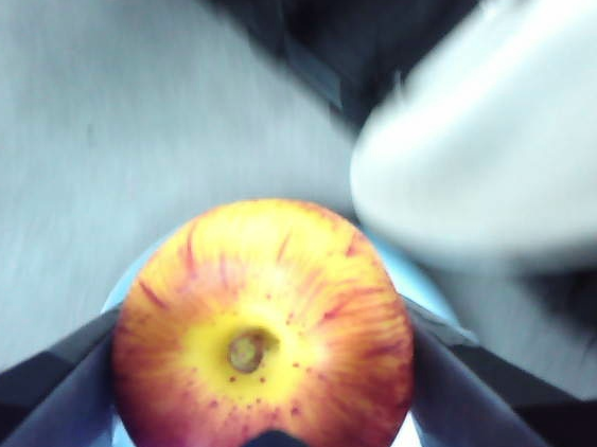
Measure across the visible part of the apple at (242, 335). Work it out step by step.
Physical size ≈ 6.3 cm
Opposite edges: (113, 335), (411, 335)
Apparent size = 411 − 113 = 298 px
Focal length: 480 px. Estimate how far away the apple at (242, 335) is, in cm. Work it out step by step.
Depth = focal length × physical size ÷ apparent size = 480 × 6.3 ÷ 298 = 10.1 cm
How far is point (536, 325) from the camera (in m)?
0.252
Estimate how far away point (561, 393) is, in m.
0.084
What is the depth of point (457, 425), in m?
0.097
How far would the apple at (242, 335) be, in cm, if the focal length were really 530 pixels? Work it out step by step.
Depth = focal length × physical size ÷ apparent size = 530 × 6.3 ÷ 298 = 11.2 cm
